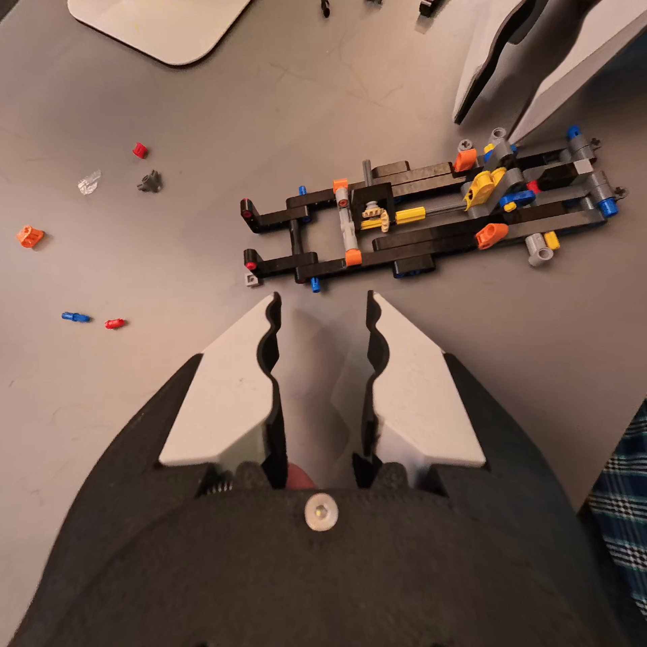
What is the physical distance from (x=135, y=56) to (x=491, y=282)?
0.325 metres

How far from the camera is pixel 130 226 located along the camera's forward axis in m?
0.195

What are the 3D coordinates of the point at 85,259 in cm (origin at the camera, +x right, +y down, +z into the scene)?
(-17.1, -4.6, 19.5)

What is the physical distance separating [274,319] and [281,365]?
46mm

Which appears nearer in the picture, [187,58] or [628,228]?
[628,228]

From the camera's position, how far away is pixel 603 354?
0.140 m

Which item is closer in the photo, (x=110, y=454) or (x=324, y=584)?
(x=324, y=584)

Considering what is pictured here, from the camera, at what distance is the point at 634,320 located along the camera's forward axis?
5.52 inches

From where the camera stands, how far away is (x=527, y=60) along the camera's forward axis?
174 mm

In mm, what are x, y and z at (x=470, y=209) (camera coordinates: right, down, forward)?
(86, -66, 158)

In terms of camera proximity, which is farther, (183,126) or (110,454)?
(183,126)

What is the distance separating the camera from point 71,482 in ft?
0.547

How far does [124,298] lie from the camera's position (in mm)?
185

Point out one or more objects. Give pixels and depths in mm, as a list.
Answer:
- grey table (245,122): 197 mm
- white board (157,24): 222 mm
- partly built lego chassis (430,210): 155 mm

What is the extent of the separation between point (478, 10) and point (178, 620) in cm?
32.1

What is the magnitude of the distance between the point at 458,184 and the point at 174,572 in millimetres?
197

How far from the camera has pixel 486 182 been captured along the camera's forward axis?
142 mm

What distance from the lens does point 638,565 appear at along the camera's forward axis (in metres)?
0.125
